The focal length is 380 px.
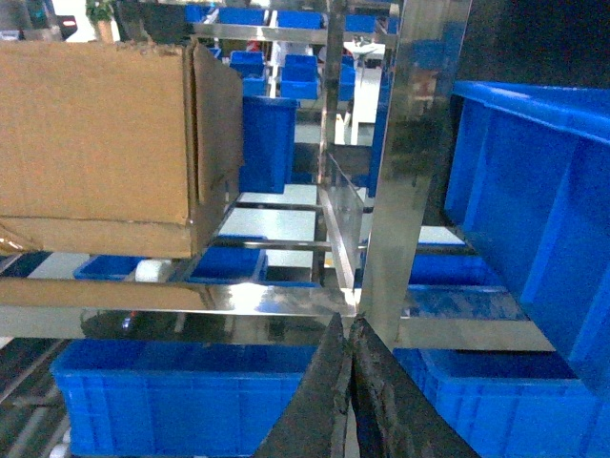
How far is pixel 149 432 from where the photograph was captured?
23.28 inches

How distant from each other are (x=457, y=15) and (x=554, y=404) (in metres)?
0.592

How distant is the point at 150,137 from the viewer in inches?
13.14

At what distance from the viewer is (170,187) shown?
0.349m

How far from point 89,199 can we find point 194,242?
103mm

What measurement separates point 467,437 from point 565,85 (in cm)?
53.0

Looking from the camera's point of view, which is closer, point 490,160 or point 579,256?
point 579,256

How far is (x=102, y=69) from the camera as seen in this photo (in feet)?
1.034

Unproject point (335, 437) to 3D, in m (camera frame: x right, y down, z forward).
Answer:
(0.004, 0.033, 0.062)

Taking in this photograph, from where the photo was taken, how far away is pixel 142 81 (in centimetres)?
31.9

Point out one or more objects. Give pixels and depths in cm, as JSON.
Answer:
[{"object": "big blue crate", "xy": [533, 211], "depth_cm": 31.7}, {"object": "box", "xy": [104, 143], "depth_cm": 33.5}]

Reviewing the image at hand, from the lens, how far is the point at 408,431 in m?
0.063

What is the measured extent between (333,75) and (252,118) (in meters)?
0.331

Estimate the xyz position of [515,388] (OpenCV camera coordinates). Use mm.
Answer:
(299, 225, 555)

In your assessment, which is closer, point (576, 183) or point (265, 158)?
point (576, 183)

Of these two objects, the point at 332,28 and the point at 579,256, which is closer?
the point at 579,256

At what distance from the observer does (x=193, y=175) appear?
36.1 centimetres

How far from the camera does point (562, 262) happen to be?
0.935 ft
